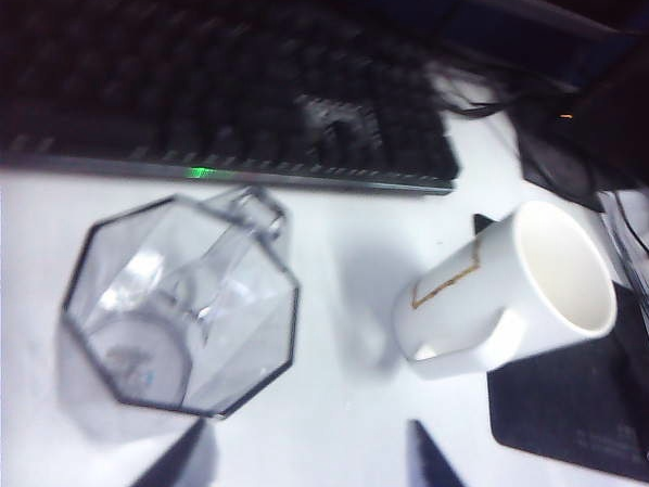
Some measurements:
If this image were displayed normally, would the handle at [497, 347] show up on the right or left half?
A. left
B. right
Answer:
B
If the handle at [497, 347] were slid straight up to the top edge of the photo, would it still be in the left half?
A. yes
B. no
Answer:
B
